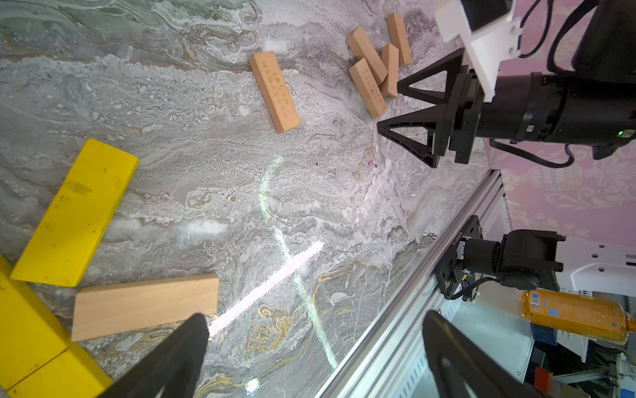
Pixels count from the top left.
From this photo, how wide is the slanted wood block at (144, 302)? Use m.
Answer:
Roughly 0.033 meters.
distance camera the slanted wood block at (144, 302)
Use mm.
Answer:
Maybe 166 millimeters.
